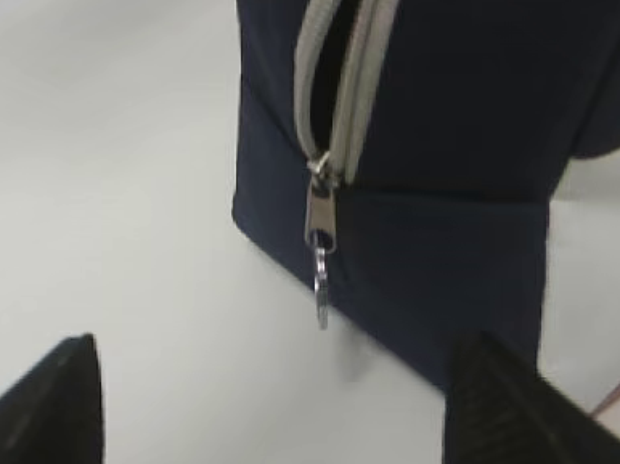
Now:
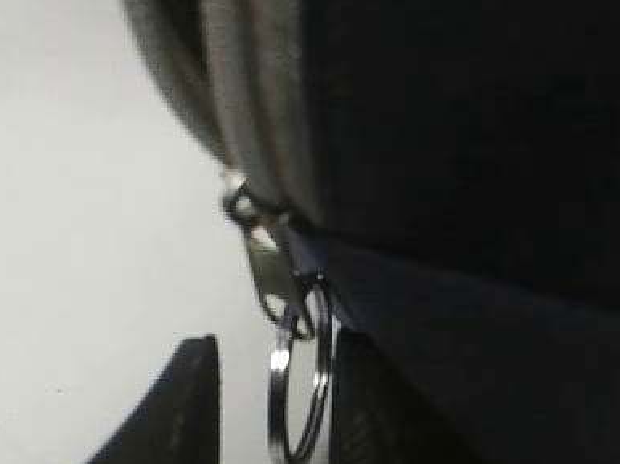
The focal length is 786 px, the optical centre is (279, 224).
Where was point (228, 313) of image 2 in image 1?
[220, 299]
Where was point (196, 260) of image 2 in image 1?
[187, 269]
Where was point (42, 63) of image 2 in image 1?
[22, 146]
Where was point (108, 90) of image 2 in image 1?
[84, 163]
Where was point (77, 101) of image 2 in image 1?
[61, 172]
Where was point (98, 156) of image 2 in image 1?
[91, 208]
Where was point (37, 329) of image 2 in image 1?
[81, 326]
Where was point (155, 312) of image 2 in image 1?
[166, 304]
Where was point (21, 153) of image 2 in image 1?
[26, 211]
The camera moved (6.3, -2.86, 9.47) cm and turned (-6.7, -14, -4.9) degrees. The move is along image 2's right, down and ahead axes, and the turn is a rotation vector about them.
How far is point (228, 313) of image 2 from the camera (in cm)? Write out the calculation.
Same point in image 1: (220, 299)
Lens distortion: small
Corrected for the turn = (220, 299) rotated by (6.7, 14, 4.9) degrees = (411, 210)
Shift in x = 411 - 228 = 183 px
Pixels from centre = 411 - 279 = 132 px
Depth = (focal length × move right - pixels from centre × move ahead) / shift = (786 × 6.3 - 132 × 9.47) / 183 = (4951.8 - 1250.04) / 183 = 3701.76 / 183 = 20.2 cm
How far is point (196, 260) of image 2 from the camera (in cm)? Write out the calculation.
Same point in image 1: (187, 269)
Lens distortion: small
Corrected for the turn = (187, 269) rotated by (6.7, 14, 4.9) degrees = (380, 177)
Shift in x = 380 - 196 = 184 px
Pixels from centre = 380 - 279 = 101 px
Depth = (focal length × move right - pixels from centre × move ahead) / shift = (786 × 6.3 - 101 × 9.47) / 184 = (4951.8 - 956.47) / 184 = 3995.33 / 184 = 21.7 cm
